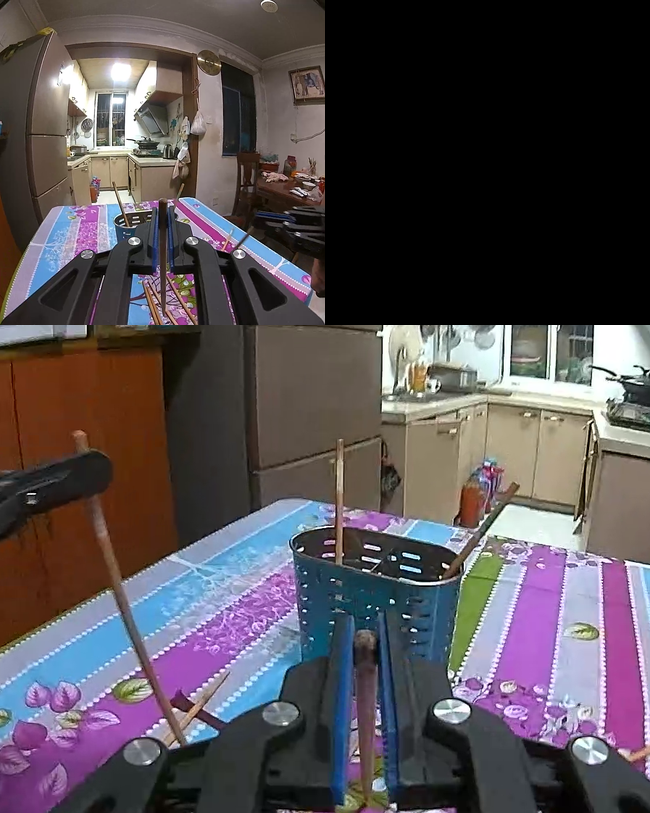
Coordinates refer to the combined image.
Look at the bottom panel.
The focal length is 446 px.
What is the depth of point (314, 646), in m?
0.401
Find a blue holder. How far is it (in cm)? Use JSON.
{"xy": [376, 596], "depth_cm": 34.4}
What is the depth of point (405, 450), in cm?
190.1
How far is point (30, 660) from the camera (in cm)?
39.4
